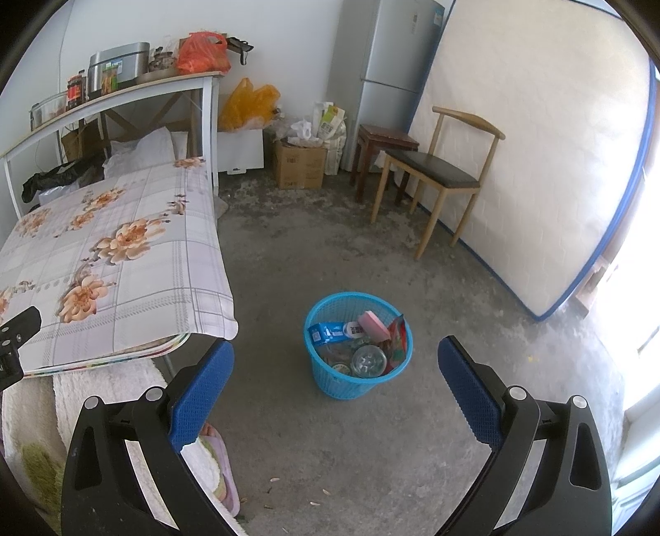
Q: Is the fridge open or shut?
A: Shut
Q: Distance from camera: which is greater, the point at [536, 143] or the dark stool at [382, 144]?
A: dark stool
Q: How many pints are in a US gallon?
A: 8 pints
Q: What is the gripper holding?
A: Nothing
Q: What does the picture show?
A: A room with a bare concrete floor, a blue basket of items in the middle, a surface with a floral plaid cover on the left, and a chair, stool and fridge at the back.
